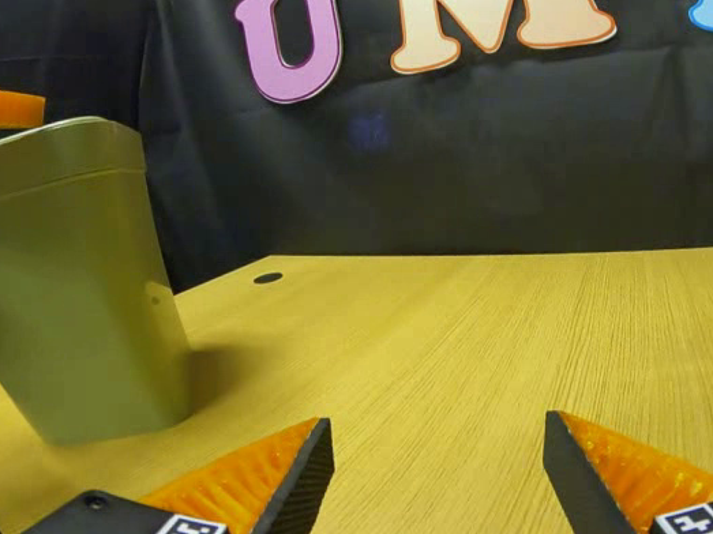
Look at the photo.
Need to know the nearer one: pixel [461, 251] or the wooden desktop at [585, 368]. Answer in a sentence. -> That would be the wooden desktop at [585, 368].
Please report the distance between the lens and pixel [92, 143]. Tell me briefly. -> Approximately 0.265 meters.
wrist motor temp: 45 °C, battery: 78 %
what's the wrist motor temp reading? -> The wrist motor temp is 45 °C.
How much more distant than pixel [289, 365] is pixel [432, 153]? Tell me briefly. -> Around 0.229 meters, I think.
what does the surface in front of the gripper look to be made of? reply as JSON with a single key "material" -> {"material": "wood or wood laminate"}
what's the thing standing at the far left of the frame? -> an olive green bin or container
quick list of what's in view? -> green bin, wooden tabletop, black backdrop, colorful cutout letters, orange-and-black gripper fingers, bit of something orange
quick q: pixel [165, 64] farther from cam than pixel [569, 89]? Return a boolean. -> True
